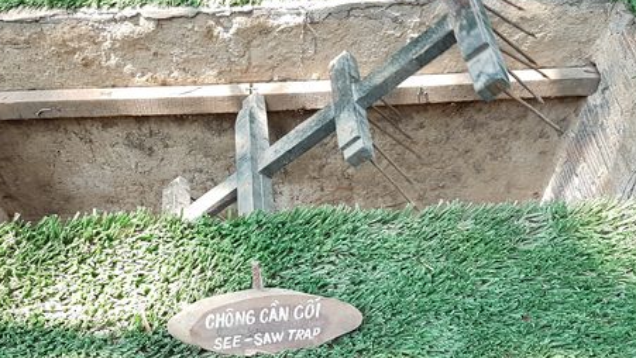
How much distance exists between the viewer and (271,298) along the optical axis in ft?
5.83

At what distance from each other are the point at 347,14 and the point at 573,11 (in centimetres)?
98

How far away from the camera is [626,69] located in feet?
9.58

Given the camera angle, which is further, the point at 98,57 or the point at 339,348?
the point at 98,57

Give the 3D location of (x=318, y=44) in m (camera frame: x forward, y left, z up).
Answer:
(2.98, 0.00, 0.59)

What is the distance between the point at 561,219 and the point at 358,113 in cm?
74

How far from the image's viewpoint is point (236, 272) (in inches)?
74.4

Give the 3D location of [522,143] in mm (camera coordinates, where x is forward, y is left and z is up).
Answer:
(3482, -1036, 182)

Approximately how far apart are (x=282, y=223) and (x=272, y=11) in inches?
47.8

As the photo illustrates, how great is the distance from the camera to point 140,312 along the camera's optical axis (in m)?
1.82

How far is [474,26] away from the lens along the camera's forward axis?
2033mm

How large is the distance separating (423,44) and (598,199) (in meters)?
0.72

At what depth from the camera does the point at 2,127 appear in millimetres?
3127

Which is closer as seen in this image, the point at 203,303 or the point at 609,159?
the point at 203,303

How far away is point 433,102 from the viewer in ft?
10.5

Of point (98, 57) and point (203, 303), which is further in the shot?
point (98, 57)

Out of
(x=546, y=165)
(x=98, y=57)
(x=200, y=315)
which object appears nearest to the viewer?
(x=200, y=315)

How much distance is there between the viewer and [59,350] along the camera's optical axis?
1778mm

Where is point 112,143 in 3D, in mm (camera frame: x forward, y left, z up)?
(3257, 999, 174)

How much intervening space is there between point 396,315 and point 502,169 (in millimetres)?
1899

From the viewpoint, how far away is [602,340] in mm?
1901

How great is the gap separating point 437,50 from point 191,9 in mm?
1147

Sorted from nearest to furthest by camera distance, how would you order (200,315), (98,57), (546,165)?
(200,315)
(98,57)
(546,165)
